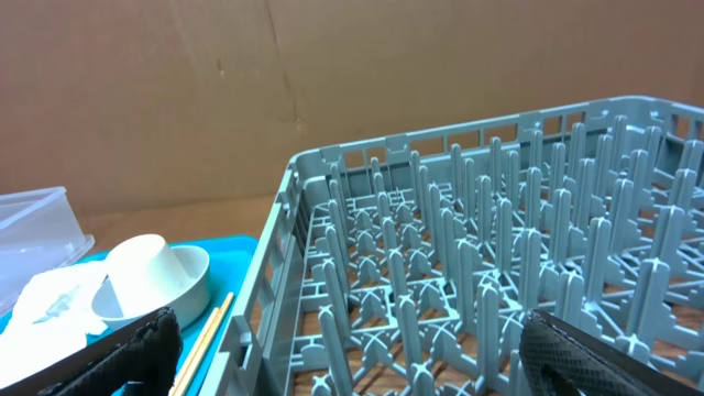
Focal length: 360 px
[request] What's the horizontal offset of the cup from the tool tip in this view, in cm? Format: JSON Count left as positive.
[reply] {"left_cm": 20.0}
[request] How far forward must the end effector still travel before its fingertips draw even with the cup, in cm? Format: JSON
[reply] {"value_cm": 21.5}
